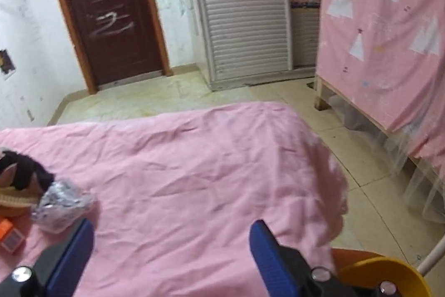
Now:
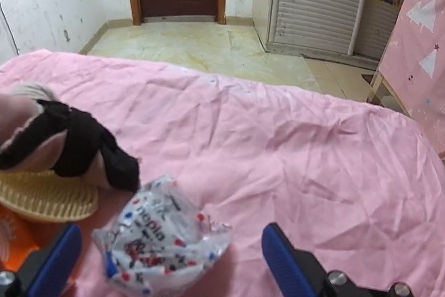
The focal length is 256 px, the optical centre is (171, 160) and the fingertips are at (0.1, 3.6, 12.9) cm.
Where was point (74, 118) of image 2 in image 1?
[19, 157]
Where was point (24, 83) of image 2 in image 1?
out of view
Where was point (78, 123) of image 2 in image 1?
[21, 159]
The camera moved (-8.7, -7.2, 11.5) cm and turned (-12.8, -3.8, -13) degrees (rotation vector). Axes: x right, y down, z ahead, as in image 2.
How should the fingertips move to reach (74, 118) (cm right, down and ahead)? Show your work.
In image 1: (19, 157)
Lens distortion: too large to triangulate
Depth by eye ≈ 13.6 cm
Right of the camera ≈ -5.5 cm
Down from the camera ≈ -2.4 cm
From the fingertips = (right, down, depth) − fingertips = (-5.5, -2.4, 13.6) − (0.1, 3.6, 12.9) = (-5.6, -6.0, 0.7) cm
Would closing now pinch that exact spot? no
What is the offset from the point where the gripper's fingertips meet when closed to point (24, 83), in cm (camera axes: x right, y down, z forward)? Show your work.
In image 1: out of view, so can't triangulate
Depth by eye ≈ 16.1 cm
Right of the camera ≈ -10.9 cm
Down from the camera ≈ -5.7 cm
From the fingertips = (right, down, depth) − fingertips = (-10.9, -5.7, 16.1) − (0.1, 3.6, 12.9) = (-11.0, -9.3, 3.2) cm
Would closing now pinch that exact spot? no
